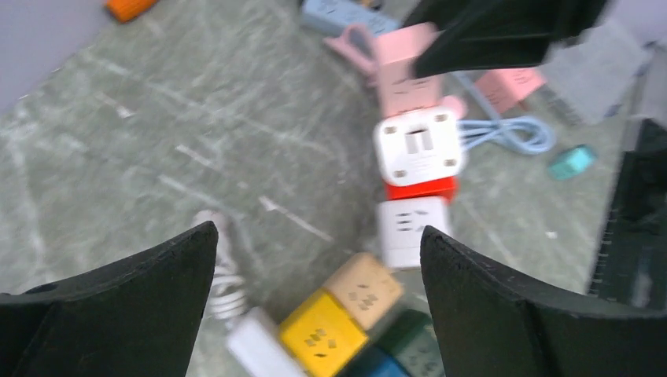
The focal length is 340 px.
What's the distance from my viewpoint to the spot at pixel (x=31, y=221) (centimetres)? Roughly 33.4 cm.
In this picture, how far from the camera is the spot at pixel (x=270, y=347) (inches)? Roughly 11.0 in.
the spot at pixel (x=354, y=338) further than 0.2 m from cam Yes.
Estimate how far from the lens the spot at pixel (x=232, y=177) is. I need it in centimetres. Roughly 39.1 cm.
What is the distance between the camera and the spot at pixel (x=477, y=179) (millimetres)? Roughly 466 mm.
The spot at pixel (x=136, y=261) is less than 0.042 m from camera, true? No.
